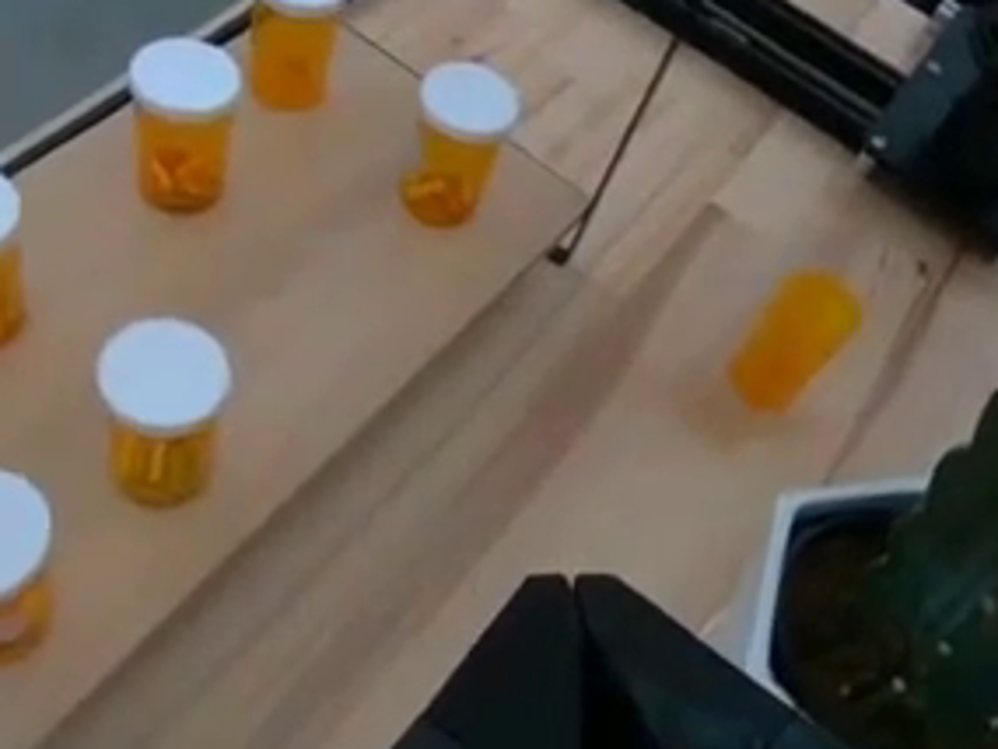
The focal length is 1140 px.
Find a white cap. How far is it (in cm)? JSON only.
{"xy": [162, 362], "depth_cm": 39.5}
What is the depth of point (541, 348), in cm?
58.3
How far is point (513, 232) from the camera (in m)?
0.560
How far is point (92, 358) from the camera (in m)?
0.466
